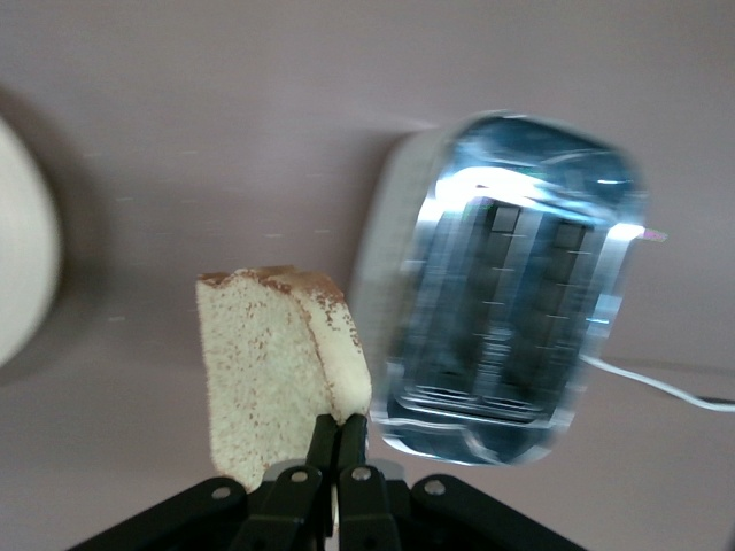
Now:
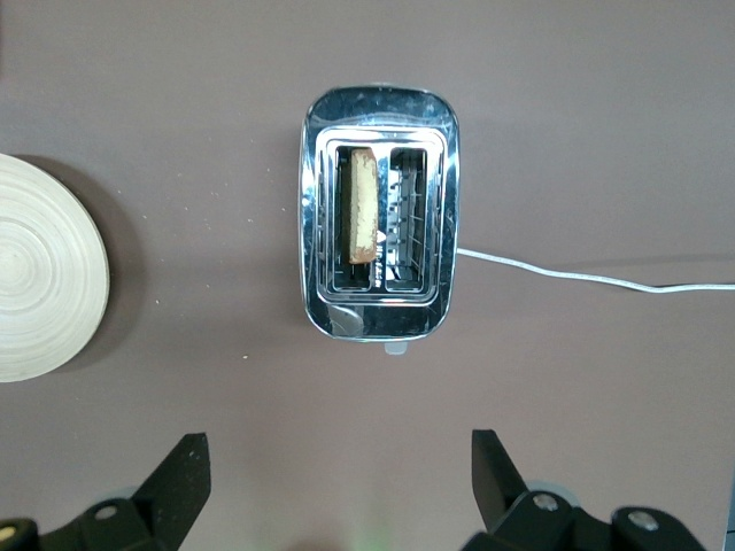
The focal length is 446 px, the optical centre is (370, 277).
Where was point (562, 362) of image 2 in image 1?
[590, 464]
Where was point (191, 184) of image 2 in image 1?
[202, 171]
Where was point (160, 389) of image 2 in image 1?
[94, 436]
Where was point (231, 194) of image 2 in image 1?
[256, 197]
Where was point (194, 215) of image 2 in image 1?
[197, 214]
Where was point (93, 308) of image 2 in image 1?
[17, 317]
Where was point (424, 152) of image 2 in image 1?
[589, 230]
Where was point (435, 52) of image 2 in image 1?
[554, 83]
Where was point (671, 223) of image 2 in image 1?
out of view
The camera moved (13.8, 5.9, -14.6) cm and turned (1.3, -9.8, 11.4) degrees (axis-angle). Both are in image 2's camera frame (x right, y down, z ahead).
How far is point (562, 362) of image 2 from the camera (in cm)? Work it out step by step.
In image 1: (590, 464)
Lens distortion: small
Without the rotation = (590, 464) rotated by (-1.3, 9.8, -11.4) degrees = (737, 437)
Parallax in x = 737 - 562 = 175 px
Pixels from centre = 737 - 370 = 367 px
Depth = (focal length · move right - pixels from centre · move ahead) / parallax = (446 · 13.8 - 367 · (-14.6)) / 175 = (6154.8 - (-5358.2)) / 175 = 11513 / 175 = 65.8 cm
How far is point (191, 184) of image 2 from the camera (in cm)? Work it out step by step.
In image 1: (202, 171)
Lens distortion: small
Without the rotation = (202, 171) rotated by (-1.3, 9.8, -11.4) degrees = (269, 213)
Parallax in x = 269 - 191 = 78 px
Pixels from centre = 269 - 370 = -101 px
Depth = (focal length · move right - pixels from centre · move ahead) / parallax = (446 · 13.8 - (-101) · (-14.6)) / 78 = (6154.8 - 1474.6) / 78 = 4680.2 / 78 = 60.0 cm
